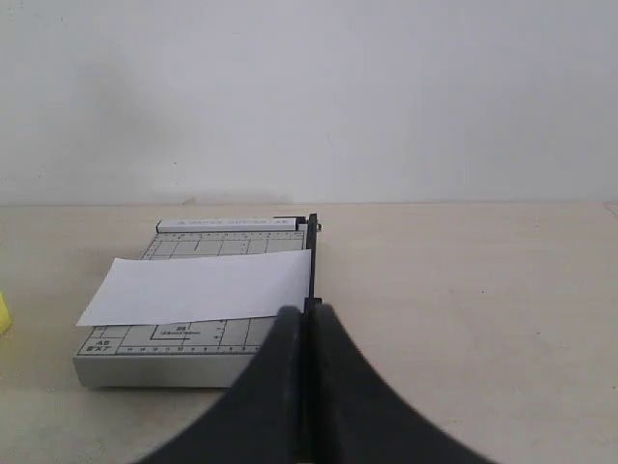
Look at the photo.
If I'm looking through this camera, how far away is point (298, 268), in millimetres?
482 millimetres

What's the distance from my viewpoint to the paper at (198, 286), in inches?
18.2 inches

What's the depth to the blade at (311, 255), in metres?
0.503 metres

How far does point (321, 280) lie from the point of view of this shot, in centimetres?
53.1 centimetres

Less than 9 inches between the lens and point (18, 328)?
no

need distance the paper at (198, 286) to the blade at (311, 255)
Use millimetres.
120 millimetres

